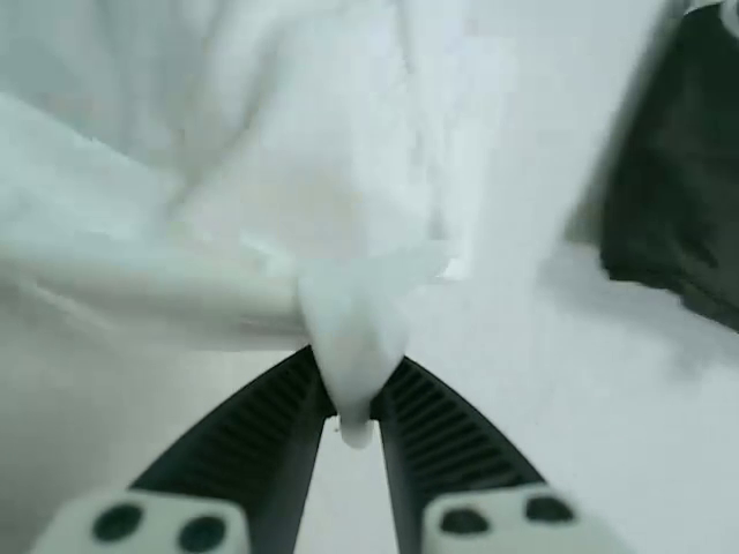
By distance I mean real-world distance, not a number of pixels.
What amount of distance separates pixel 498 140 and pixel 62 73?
165mm

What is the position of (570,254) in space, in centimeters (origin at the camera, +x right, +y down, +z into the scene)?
(7.8, -0.9, 21.4)

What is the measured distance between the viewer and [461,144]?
0.674ft

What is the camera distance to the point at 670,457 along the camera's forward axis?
8.97 inches

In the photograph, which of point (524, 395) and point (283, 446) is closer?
point (283, 446)

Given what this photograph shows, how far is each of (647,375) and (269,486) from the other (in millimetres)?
191

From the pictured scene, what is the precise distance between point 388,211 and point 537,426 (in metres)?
0.11

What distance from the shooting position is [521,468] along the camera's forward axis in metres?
0.09

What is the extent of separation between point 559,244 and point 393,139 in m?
0.08

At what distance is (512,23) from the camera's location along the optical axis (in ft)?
0.66

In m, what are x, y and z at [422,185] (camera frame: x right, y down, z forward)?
(0.016, -0.037, 0.206)

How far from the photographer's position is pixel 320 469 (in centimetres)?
21.6

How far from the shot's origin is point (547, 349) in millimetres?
218

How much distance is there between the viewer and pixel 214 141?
0.20m

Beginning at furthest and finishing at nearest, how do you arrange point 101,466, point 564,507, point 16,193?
1. point 101,466
2. point 16,193
3. point 564,507

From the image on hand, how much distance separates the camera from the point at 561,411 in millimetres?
222

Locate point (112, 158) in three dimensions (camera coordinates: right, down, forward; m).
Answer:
(-0.099, -0.044, 0.192)

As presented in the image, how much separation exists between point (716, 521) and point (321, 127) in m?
0.24

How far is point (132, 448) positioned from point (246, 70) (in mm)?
154

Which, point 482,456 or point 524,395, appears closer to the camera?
point 482,456

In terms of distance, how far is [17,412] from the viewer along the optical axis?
20.4cm

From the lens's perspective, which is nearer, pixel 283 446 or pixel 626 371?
pixel 283 446

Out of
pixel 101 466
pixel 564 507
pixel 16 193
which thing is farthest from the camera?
pixel 101 466
